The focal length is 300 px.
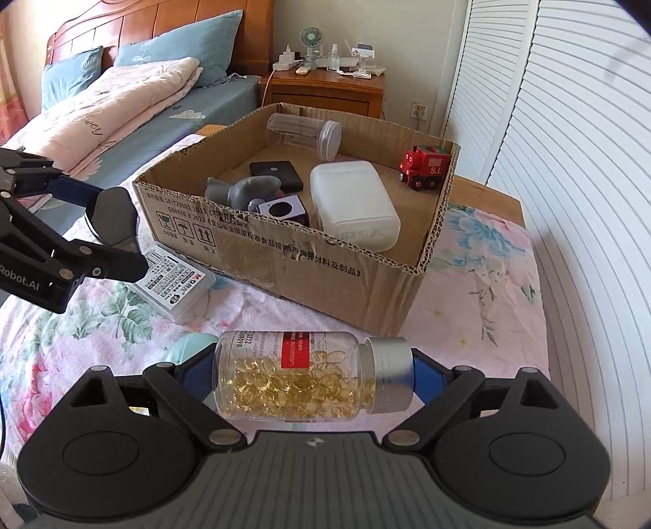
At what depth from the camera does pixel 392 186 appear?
34.1 centimetres

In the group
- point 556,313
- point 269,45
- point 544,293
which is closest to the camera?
point 556,313

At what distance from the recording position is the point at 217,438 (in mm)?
55

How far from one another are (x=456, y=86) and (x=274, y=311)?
138.6cm

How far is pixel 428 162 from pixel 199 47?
114.2cm

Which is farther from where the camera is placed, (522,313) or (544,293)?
(544,293)

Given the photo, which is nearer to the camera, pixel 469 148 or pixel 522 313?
pixel 522 313

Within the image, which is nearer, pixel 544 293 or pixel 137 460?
pixel 137 460

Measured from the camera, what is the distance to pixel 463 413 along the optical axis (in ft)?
0.22

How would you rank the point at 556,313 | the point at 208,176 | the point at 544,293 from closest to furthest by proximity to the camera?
the point at 208,176
the point at 556,313
the point at 544,293

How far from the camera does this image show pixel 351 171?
0.26m

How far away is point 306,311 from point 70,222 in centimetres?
53.6

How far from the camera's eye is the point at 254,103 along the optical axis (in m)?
1.03

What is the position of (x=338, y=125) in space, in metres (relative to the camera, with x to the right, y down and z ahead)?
(0.027, -0.192, 0.343)

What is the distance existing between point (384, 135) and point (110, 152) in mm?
722

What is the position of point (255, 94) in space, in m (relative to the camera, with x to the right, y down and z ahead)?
(-0.239, -0.726, 1.015)

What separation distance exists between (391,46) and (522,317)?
139.1cm

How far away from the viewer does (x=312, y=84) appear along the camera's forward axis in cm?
95.1

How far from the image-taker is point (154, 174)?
0.25m

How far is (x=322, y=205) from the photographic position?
24.4cm

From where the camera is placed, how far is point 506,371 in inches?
7.89

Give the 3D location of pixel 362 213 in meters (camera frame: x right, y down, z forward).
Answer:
(0.035, -0.052, 0.231)

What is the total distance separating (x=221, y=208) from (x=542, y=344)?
0.961 ft
